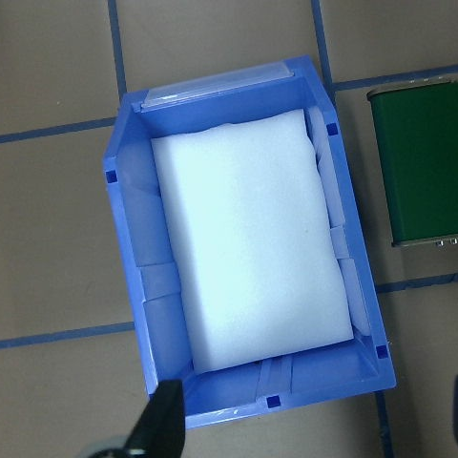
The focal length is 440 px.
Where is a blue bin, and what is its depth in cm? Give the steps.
Location: (351, 367)
Opposite edges: (205, 78), (276, 410)
Size in pixels = √((276 − 205)² + (410 − 78)²) = 340 px
True size ≈ 32.9 cm
Depth = focal length × true size ÷ size in pixels = 440 × 32.9 ÷ 340 = 42.6 cm
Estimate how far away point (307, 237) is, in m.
0.47
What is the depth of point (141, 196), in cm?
42.1
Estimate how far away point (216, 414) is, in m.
0.36
